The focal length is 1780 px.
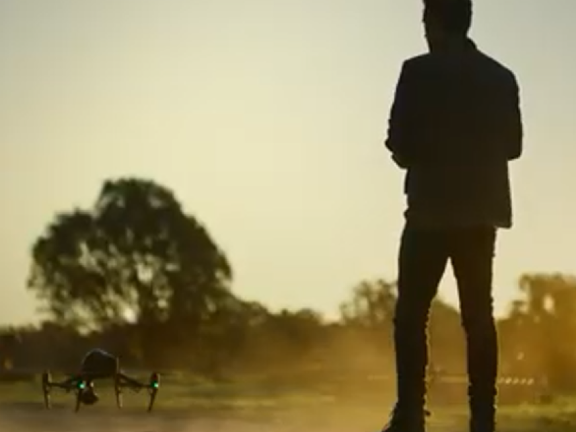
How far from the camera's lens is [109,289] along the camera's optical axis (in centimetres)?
7853

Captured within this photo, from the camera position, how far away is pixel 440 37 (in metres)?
9.22

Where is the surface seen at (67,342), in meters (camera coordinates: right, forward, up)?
(-9.44, 76.05, -5.41)

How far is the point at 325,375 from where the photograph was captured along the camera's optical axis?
76.9m

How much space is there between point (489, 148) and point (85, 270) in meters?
69.9

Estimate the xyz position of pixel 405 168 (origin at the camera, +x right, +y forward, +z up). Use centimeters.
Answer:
(61, 920, 25)

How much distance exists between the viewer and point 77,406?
2696 centimetres

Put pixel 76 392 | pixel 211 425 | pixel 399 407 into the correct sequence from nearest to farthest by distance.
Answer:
pixel 399 407 → pixel 211 425 → pixel 76 392

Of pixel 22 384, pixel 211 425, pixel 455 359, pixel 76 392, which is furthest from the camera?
pixel 455 359

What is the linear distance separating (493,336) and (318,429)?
11.7 meters

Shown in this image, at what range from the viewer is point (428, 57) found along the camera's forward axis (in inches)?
358

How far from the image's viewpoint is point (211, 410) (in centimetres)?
3079

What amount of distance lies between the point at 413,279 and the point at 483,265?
0.37 m

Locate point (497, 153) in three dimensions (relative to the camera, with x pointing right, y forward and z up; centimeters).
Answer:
(107, 911, 32)

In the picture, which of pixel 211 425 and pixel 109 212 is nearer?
pixel 211 425

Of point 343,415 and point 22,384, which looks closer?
point 343,415

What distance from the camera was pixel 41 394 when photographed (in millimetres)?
44262

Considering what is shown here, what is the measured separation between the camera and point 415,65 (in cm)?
904

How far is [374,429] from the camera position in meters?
21.0

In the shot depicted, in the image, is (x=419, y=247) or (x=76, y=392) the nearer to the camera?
(x=419, y=247)

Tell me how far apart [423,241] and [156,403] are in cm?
2697

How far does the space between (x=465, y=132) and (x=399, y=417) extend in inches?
58.2

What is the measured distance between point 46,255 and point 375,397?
3329 centimetres
